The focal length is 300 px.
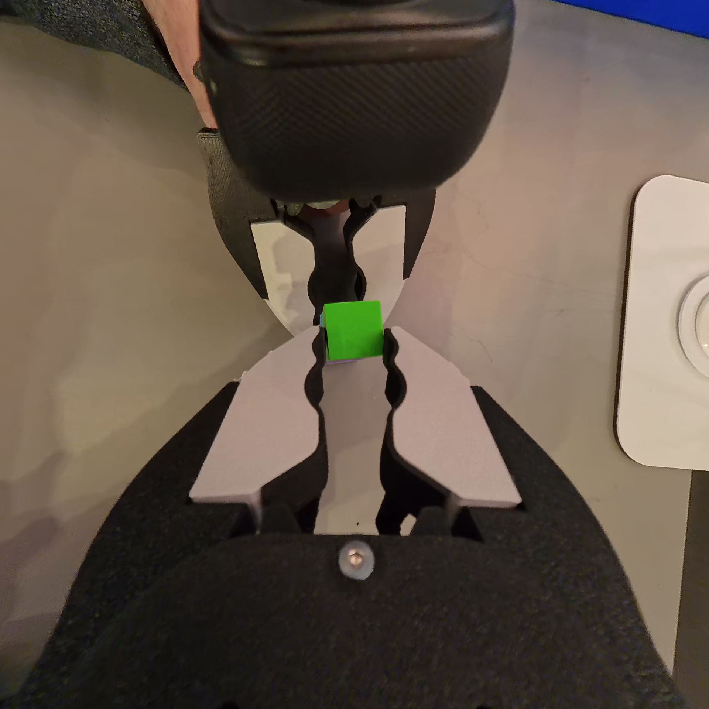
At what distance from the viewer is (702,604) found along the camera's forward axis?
9.21 inches

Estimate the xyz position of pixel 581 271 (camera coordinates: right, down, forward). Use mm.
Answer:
(175, -64, 230)

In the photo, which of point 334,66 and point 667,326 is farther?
point 667,326

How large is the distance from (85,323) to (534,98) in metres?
0.358

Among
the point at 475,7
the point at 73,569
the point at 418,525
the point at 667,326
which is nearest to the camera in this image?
the point at 475,7

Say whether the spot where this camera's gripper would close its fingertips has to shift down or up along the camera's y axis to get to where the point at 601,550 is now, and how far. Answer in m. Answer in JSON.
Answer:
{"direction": "down", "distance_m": 0.046}

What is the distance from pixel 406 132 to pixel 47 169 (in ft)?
0.855

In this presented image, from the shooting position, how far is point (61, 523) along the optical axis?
18.4 cm

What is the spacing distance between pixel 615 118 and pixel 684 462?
27.5cm

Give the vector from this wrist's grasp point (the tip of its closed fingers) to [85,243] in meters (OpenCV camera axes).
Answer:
(-0.172, -0.060, 0.047)

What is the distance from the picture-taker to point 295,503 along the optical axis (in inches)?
2.80

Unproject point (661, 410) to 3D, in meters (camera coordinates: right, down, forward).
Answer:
(0.237, 0.043, 0.230)

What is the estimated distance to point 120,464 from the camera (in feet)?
0.621

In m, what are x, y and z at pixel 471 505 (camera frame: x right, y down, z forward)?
(0.024, 0.031, 0.062)

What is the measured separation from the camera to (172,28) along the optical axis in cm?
11.6

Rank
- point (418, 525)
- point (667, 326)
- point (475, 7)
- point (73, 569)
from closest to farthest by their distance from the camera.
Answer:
point (475, 7)
point (418, 525)
point (73, 569)
point (667, 326)

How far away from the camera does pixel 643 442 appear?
0.748ft

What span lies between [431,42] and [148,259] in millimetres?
215

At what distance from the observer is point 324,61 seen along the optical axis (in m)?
0.036

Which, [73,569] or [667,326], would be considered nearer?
[73,569]

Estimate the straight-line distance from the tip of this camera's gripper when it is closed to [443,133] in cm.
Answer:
10.0

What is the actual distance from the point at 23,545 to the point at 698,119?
0.577m

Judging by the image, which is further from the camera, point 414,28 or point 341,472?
point 341,472

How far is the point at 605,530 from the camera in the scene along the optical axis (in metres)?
0.227

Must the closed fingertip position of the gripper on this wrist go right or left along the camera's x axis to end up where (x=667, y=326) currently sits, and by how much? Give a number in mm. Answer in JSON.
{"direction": "right", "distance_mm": 244}

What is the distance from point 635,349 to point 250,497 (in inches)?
11.50

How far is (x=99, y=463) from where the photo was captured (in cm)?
18.8
